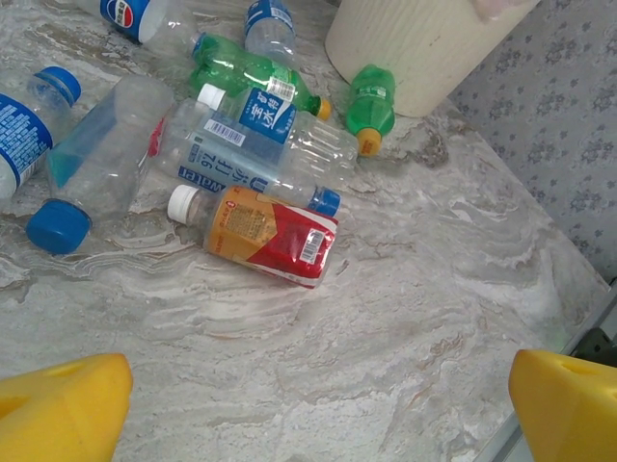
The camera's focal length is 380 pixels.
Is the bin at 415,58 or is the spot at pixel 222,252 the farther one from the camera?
the bin at 415,58
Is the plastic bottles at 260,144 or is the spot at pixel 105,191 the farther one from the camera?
the plastic bottles at 260,144
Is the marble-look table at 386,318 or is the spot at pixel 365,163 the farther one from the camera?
the spot at pixel 365,163
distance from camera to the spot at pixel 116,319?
~25 cm
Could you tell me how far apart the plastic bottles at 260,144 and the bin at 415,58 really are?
~31 cm
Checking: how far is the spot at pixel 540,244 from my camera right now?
~57 cm
